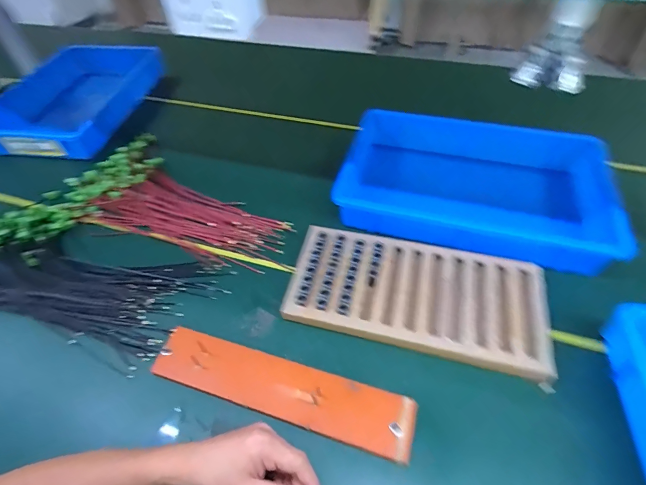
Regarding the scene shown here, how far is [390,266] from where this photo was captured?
0.576m

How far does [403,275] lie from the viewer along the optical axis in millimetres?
566

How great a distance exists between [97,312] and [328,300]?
340 mm

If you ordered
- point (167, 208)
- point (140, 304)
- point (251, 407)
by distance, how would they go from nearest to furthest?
point (251, 407)
point (140, 304)
point (167, 208)

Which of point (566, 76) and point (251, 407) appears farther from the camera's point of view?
point (251, 407)

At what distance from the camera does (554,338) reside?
52.1 cm

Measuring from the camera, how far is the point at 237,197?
71.8cm

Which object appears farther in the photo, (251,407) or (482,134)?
(482,134)

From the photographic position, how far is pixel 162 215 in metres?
0.655

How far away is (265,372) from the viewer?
0.486 meters

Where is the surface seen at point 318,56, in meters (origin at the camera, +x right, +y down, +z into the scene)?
(-0.015, -0.560, 1.114)

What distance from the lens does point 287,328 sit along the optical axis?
529 millimetres

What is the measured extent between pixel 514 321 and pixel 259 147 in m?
0.748

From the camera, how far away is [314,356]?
511 millimetres

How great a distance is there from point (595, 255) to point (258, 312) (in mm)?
493

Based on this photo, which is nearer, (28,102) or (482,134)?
(482,134)

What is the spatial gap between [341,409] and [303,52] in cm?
98.9

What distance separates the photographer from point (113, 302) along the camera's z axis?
21.64 inches

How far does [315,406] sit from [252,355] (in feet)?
0.344

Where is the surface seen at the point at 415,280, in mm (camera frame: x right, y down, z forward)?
(137, 56, 559)

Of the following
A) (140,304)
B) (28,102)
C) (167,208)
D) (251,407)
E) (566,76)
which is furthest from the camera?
(28,102)

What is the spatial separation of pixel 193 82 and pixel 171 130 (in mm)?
219

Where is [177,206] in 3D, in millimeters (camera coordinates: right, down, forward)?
(-265, -66, 668)
